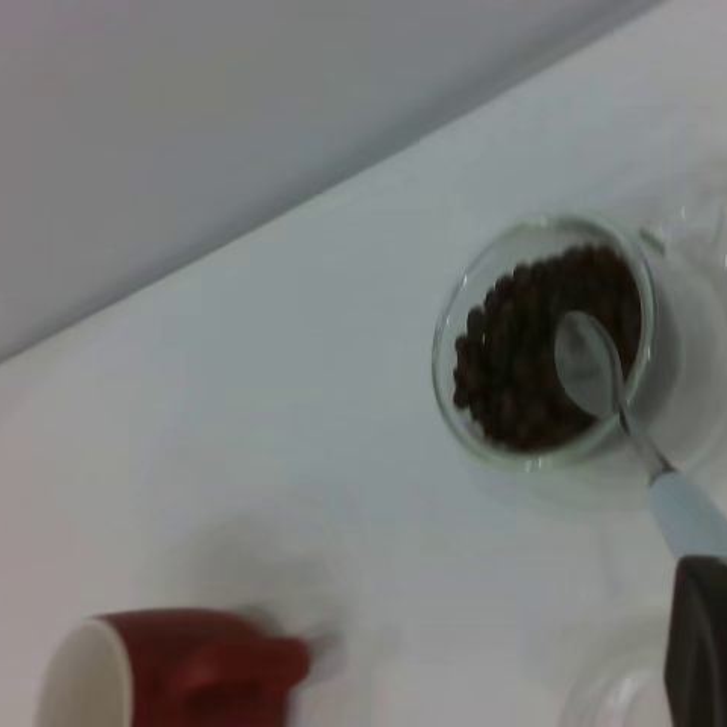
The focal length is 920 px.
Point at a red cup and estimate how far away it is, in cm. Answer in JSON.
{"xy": [174, 667], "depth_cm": 39.2}
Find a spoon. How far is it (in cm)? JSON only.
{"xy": [582, 374], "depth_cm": 29.3}
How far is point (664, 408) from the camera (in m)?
0.332
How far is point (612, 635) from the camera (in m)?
0.347
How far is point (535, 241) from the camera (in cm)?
33.4
